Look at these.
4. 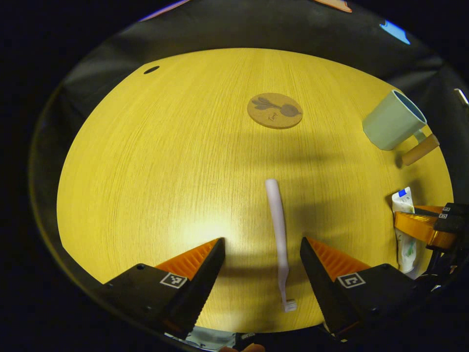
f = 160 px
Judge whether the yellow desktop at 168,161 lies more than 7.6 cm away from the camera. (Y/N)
Y.
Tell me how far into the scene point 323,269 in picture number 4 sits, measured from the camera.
7.9 cm.
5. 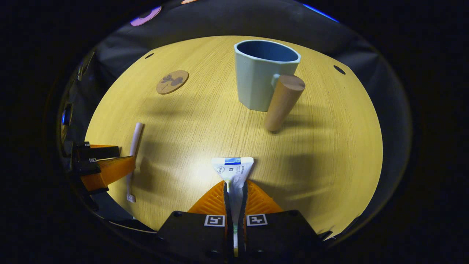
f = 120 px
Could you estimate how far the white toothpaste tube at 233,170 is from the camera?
13.4 cm.
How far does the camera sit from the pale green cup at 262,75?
10.7 cm.
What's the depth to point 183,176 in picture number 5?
14.9 cm.
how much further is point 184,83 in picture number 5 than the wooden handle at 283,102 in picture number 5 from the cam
12.0 cm.
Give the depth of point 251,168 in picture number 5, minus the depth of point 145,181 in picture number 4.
-3.2 cm.
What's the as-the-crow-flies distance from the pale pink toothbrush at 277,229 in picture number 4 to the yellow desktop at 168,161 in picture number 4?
15.6 cm.
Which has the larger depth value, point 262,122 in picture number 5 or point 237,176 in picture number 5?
Point 262,122 in picture number 5.
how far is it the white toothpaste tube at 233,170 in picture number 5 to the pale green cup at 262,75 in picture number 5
12.6 cm.
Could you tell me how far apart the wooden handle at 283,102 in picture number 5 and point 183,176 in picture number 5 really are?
16.3 cm.
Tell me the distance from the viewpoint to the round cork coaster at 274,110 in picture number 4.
20.8 cm.
